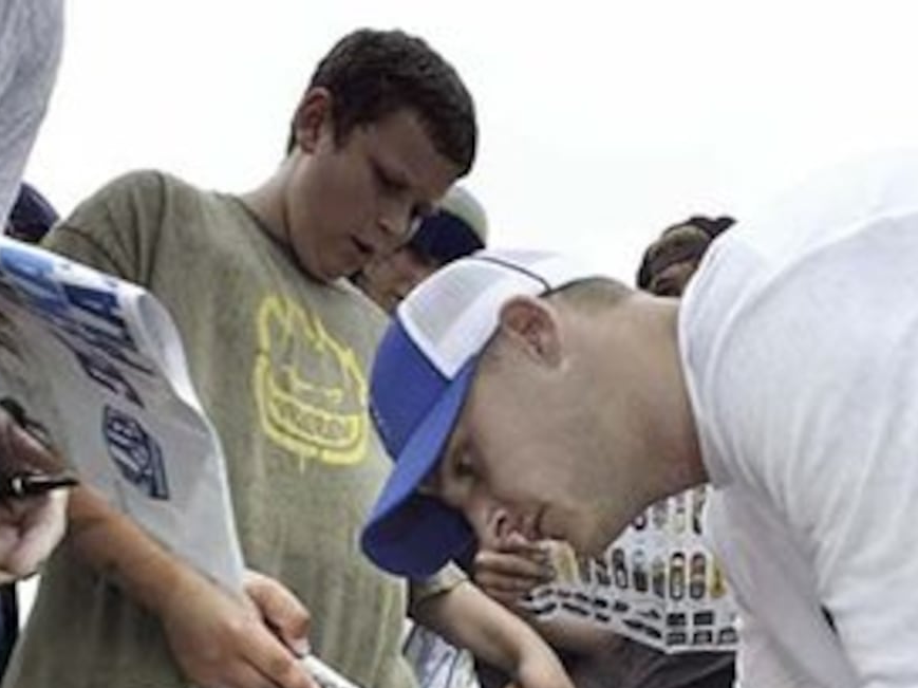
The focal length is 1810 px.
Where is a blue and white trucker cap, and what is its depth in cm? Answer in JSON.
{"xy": [442, 393], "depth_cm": 132.0}
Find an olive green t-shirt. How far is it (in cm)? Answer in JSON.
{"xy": [279, 498], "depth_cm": 157.9}
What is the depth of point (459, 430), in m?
1.322
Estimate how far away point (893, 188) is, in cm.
102.3
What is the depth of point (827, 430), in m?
0.991
